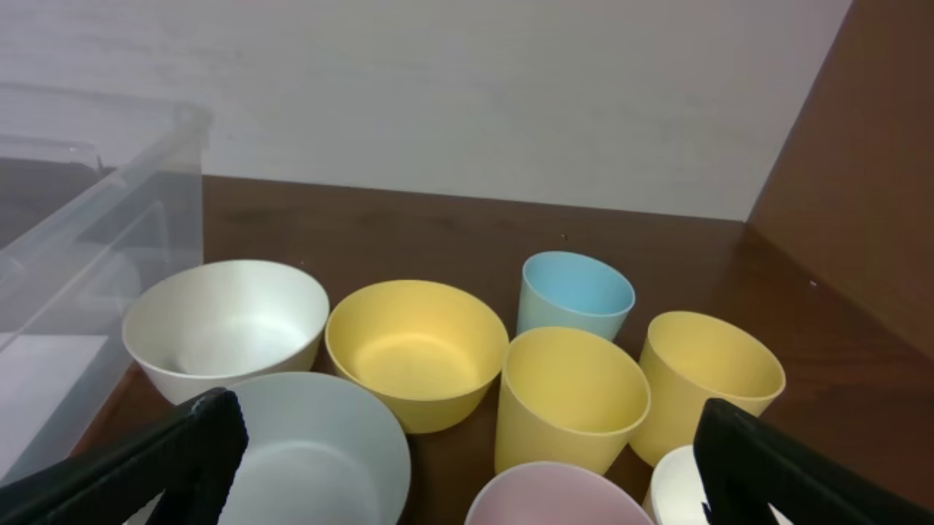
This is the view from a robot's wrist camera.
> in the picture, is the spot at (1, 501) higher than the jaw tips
no
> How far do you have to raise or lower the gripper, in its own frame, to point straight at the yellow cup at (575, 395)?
down 4.7 inches
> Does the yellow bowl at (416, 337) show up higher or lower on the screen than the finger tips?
higher
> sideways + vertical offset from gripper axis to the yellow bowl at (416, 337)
left 1.5 inches; down 5.3 inches
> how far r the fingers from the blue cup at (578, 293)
10.7 inches
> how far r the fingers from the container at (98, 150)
15.6 inches
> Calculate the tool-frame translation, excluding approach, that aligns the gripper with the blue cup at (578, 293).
right 3.3 inches; down 3.9 inches
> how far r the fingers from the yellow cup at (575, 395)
8.1 inches
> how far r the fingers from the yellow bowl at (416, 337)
10.8 inches
